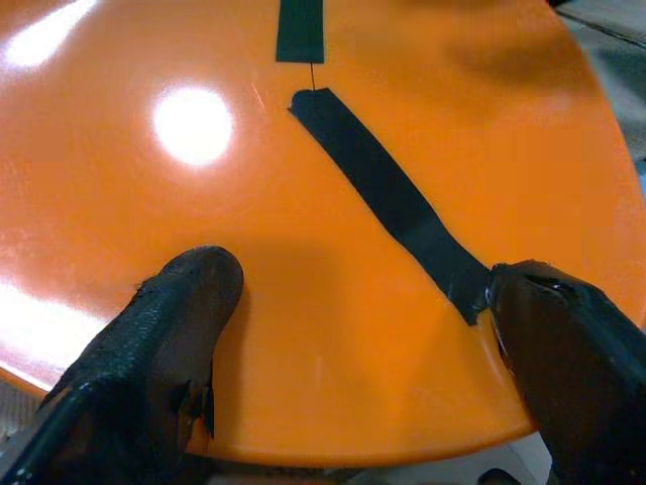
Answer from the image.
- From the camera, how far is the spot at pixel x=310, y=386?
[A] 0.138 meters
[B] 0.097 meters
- [B]
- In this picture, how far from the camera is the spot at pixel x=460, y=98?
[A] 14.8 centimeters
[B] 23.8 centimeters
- [A]
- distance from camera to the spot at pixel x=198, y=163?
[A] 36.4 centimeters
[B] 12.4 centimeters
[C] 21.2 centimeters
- [B]
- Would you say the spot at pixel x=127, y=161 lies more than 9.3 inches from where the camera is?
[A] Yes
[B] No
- [B]
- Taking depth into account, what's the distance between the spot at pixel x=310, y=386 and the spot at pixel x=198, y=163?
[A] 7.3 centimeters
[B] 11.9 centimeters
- [A]
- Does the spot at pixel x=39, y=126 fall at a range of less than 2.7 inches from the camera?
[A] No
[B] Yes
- [A]
